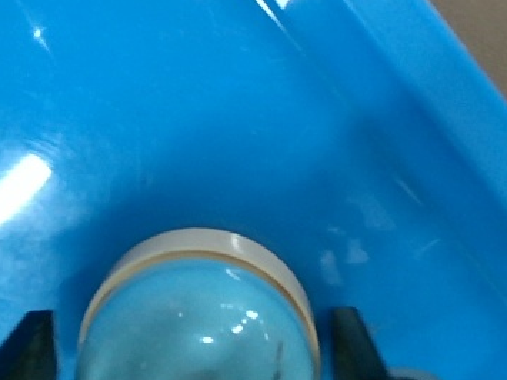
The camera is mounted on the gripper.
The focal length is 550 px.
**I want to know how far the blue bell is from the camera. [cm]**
about 12.0 cm

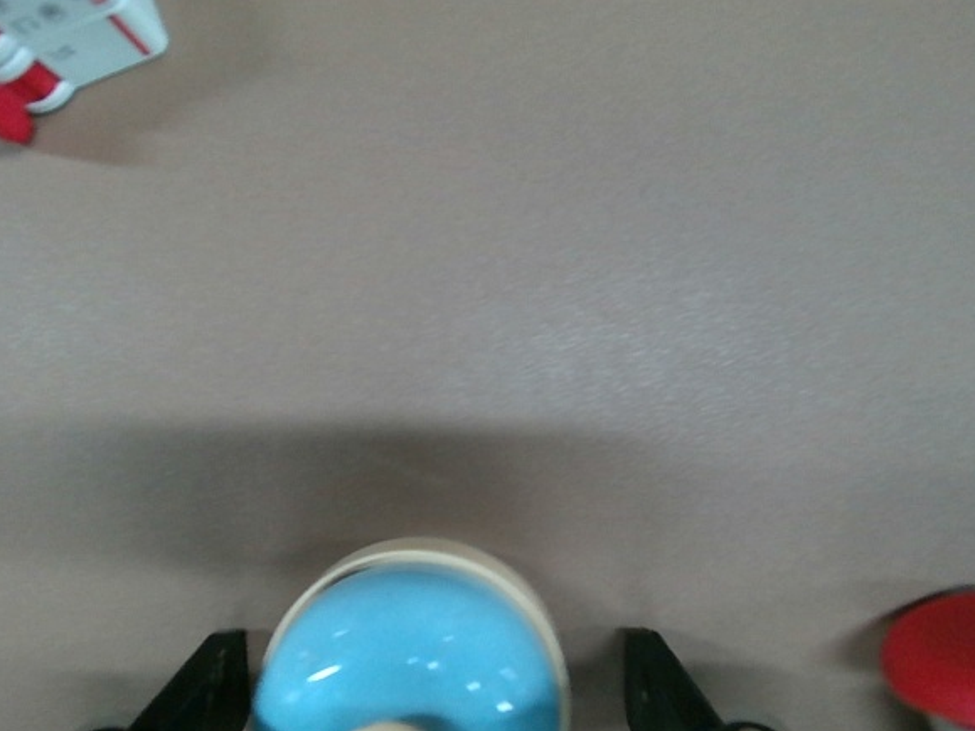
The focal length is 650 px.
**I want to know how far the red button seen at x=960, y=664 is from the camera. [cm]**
about 11.8 cm

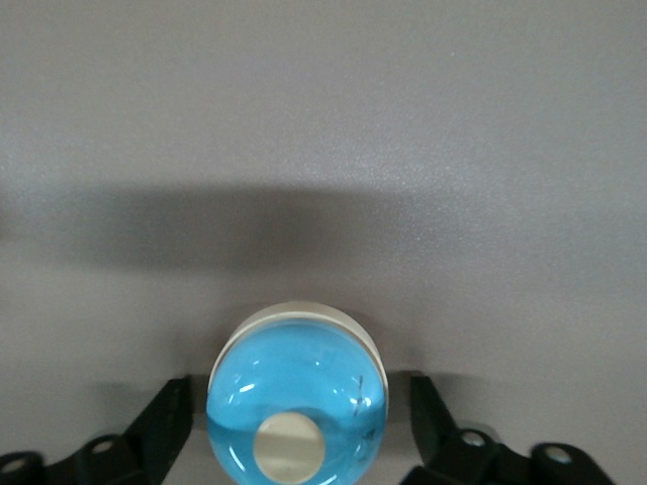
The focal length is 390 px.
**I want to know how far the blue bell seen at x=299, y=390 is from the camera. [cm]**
about 11.4 cm

